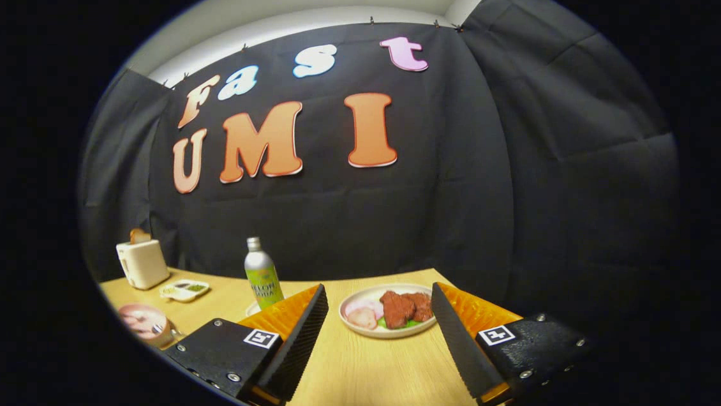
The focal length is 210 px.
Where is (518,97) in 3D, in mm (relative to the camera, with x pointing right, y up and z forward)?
(562, 444, 501)

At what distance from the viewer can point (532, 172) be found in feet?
1.682

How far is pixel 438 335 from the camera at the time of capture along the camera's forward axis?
0.767 ft

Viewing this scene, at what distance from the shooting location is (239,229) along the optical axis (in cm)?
68.6

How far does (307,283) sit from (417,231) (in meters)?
0.397

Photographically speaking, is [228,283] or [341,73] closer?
[228,283]

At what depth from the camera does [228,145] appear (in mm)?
676

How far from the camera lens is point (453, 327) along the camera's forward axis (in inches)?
3.35

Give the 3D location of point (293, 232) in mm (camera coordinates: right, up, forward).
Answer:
(-229, -112, 678)

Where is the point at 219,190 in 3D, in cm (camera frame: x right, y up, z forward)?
(-55.5, 5.4, 68.6)

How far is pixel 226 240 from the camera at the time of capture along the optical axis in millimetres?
691

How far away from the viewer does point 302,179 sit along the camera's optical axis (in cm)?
67.1

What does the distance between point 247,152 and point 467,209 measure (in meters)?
0.815

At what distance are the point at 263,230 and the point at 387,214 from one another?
1.433 feet

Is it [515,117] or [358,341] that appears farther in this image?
[515,117]

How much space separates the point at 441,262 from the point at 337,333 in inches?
20.49

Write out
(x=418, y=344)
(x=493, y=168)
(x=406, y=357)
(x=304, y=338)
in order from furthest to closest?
(x=493, y=168) > (x=418, y=344) > (x=406, y=357) > (x=304, y=338)

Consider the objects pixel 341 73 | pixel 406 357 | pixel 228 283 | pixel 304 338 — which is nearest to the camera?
pixel 304 338

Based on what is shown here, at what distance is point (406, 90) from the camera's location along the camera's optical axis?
64.8cm

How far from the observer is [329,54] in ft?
2.133

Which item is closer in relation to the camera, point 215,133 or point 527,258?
point 527,258

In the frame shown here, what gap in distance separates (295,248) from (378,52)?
93.3cm

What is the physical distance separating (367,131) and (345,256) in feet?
1.588
